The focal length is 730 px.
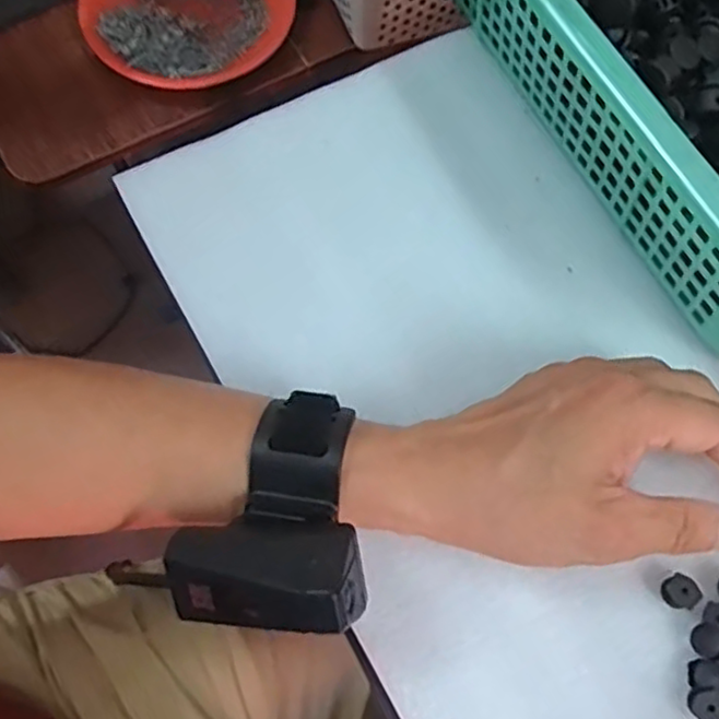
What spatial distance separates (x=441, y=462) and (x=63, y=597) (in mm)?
337

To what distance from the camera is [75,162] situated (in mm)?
632

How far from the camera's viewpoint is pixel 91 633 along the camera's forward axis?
0.451 metres

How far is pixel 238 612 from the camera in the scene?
0.253 metres

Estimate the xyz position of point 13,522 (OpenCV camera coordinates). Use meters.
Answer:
(-0.142, 0.067, 0.297)

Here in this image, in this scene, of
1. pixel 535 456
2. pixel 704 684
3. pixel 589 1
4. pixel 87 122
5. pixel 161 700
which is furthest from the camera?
pixel 87 122

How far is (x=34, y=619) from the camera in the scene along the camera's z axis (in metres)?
0.466

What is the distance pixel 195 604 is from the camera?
26.2 cm

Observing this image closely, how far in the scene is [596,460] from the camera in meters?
0.269

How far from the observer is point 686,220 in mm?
311

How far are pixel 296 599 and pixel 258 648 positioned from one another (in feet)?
0.776

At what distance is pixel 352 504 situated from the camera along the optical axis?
0.276 meters

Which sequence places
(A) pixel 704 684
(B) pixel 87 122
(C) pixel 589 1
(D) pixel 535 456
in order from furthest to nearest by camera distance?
(B) pixel 87 122, (C) pixel 589 1, (A) pixel 704 684, (D) pixel 535 456

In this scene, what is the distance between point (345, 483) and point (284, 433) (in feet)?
0.100

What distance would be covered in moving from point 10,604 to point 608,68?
1.517 feet

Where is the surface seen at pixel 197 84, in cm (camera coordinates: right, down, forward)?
(-14.6, -24.8, 64.8)

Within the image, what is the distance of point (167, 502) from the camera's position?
0.284 m

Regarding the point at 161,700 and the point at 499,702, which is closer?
the point at 499,702

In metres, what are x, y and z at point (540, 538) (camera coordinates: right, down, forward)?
(0.067, 0.066, 0.274)

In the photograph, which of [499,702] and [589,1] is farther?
[589,1]

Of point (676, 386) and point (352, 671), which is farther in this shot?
point (352, 671)

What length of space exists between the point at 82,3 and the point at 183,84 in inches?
4.98

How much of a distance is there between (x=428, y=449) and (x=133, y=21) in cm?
55.8
